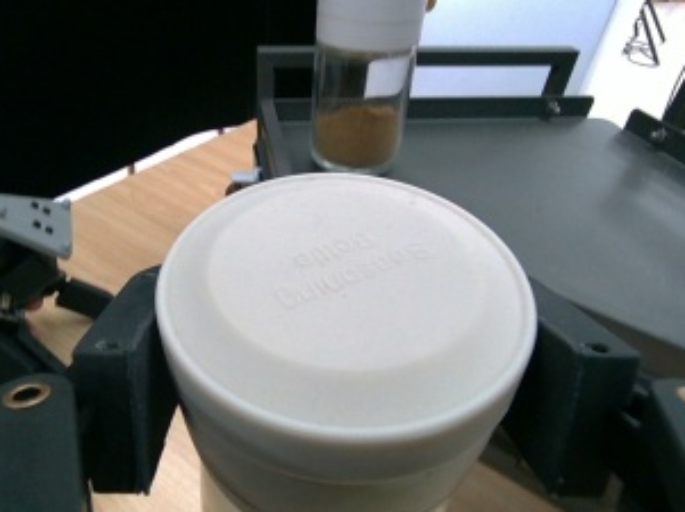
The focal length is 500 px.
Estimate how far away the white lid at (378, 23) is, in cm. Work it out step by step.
Actual size ~ 5.4 cm
Opposite edges: (317, 23), (422, 23)
Apparent size = 422 - 317 = 105 px
Distance = focal length * actual size / apparent size = 500 * 5.4 / 105 = 25.7 cm
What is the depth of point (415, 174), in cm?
31.7
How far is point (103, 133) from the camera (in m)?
1.31
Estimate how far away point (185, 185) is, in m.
0.54
